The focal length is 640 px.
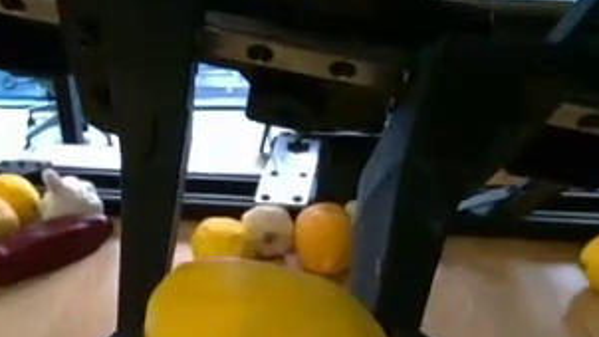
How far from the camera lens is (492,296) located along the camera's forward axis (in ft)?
1.681

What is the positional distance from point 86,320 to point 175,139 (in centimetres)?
37.9

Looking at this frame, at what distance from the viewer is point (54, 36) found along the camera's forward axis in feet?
0.537

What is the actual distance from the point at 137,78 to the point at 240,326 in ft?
0.201

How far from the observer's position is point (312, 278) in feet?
0.357

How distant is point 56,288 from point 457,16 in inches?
17.19

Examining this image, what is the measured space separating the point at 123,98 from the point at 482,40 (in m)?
0.074

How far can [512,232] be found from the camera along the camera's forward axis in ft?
1.945

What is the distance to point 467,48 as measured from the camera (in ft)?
0.455

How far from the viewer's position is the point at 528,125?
13.6 cm

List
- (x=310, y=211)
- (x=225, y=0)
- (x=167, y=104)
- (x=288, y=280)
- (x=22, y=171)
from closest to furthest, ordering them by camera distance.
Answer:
(x=288, y=280), (x=167, y=104), (x=225, y=0), (x=310, y=211), (x=22, y=171)

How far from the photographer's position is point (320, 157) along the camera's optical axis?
0.614 metres

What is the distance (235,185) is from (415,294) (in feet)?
1.719

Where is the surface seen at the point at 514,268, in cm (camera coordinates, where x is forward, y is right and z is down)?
(55.0, 17.5, 8.4)

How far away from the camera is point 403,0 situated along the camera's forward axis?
153 millimetres

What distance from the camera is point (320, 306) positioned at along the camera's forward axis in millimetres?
101

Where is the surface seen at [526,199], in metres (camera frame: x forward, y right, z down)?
(0.582, 0.192, 0.029)

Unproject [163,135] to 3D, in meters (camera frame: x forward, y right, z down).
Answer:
(0.131, -0.028, -0.007)

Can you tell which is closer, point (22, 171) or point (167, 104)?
point (167, 104)

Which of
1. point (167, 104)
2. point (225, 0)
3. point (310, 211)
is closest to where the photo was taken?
point (167, 104)

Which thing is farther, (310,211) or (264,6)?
(310,211)
